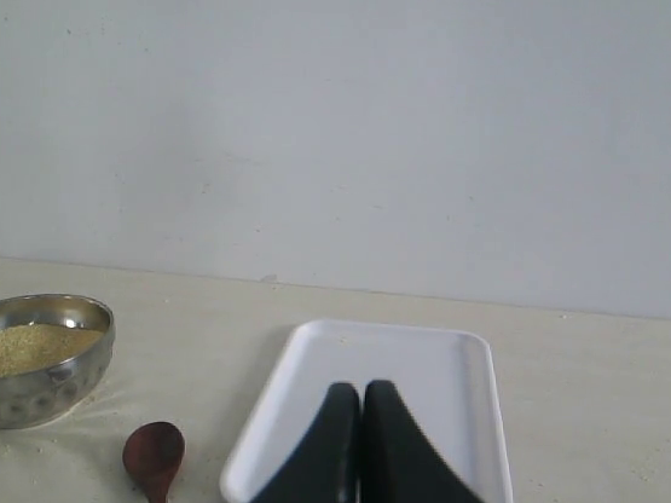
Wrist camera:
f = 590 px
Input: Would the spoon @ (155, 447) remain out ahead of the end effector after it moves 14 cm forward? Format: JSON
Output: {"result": true}
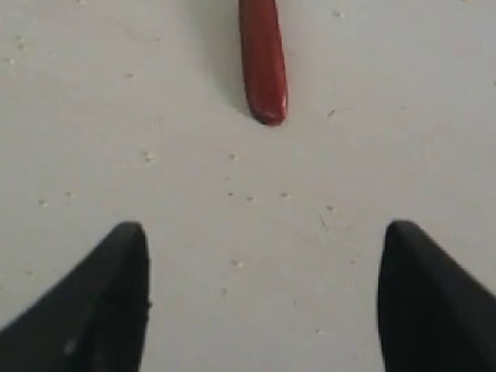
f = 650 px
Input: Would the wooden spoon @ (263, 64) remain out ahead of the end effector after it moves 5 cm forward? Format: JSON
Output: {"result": true}
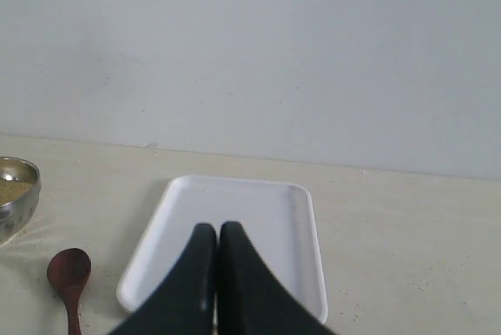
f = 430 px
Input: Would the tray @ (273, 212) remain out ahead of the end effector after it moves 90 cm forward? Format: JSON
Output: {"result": false}
